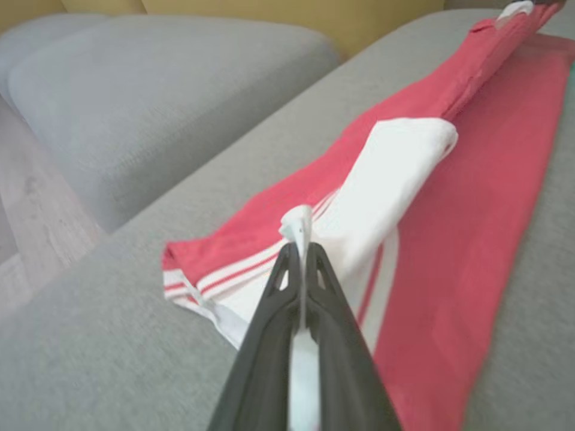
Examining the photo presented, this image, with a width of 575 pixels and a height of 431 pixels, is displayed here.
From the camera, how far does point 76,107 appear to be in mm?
547

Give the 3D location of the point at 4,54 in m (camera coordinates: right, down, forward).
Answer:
(-1.182, -0.674, 1.234)

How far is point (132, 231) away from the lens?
0.261 metres

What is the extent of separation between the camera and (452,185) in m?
0.193

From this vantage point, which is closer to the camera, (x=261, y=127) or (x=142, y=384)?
(x=142, y=384)

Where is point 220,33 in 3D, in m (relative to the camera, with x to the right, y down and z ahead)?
(-0.147, -0.399, 0.659)

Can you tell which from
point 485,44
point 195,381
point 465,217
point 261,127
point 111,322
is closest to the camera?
point 195,381

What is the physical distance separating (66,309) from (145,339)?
0.086 meters

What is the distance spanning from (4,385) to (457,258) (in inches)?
11.50

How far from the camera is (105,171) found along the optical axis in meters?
0.432

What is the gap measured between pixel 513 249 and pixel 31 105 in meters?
0.948

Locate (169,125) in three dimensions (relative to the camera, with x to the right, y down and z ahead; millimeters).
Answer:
(-179, -137, 457)

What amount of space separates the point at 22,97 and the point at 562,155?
1102mm

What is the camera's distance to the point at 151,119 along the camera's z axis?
461 millimetres

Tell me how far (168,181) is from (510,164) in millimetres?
423

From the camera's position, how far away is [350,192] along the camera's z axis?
5.80 inches

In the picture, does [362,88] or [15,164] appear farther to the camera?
[15,164]

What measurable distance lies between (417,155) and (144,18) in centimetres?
115.4

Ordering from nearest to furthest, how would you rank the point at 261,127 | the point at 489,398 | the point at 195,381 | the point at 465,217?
the point at 489,398
the point at 195,381
the point at 465,217
the point at 261,127

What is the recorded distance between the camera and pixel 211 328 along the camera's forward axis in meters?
0.170

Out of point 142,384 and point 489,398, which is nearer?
point 489,398

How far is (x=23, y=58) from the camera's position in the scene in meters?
0.983

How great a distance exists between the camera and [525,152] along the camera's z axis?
0.657 ft
